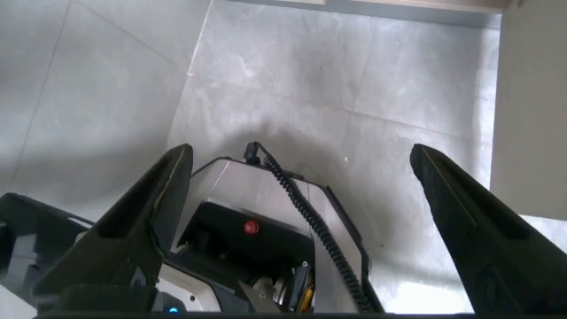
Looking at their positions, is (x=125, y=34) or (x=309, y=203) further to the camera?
(x=125, y=34)

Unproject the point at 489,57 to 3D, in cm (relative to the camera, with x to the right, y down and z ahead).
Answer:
(48.6, -24.1, 67.1)

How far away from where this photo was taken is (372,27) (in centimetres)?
76.4

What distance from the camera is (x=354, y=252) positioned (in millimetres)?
509

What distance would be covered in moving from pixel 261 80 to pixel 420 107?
44.4 centimetres

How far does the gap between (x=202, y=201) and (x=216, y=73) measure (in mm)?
476

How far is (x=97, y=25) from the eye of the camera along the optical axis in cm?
67.2

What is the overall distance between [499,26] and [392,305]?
2.256 feet

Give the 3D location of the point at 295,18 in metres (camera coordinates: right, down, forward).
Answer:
(0.040, -0.412, 0.839)

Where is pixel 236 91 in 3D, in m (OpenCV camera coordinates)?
(-0.137, -0.209, 0.888)

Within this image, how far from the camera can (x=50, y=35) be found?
60.1 centimetres

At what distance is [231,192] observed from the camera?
592 millimetres

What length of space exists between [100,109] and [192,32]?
0.374m

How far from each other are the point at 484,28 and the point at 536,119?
0.396m

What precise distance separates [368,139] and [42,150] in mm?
763

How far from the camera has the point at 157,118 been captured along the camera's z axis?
893 millimetres

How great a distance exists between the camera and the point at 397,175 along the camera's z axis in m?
0.720

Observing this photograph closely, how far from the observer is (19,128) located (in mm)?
589

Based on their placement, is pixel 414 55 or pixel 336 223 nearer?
pixel 336 223

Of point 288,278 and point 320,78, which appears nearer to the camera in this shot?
point 288,278

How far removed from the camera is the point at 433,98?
707 mm
